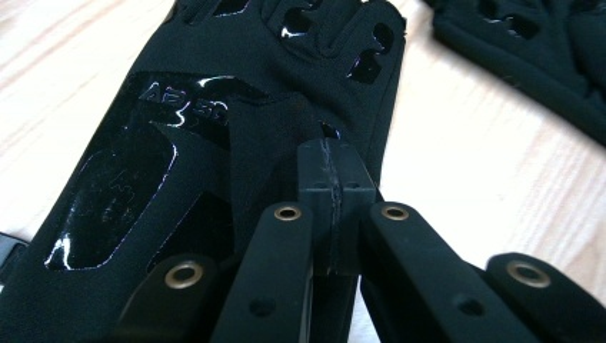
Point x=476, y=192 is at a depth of 4.8 in.
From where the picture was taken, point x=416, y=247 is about 2.5 in away.
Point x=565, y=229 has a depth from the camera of 4.7 in.
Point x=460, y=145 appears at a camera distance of 5.0 in.
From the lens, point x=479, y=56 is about 5.4 in away.
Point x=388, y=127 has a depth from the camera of 4.7 in.
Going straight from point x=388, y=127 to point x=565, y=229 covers 3.2 in.
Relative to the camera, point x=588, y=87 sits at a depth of 5.1 in.
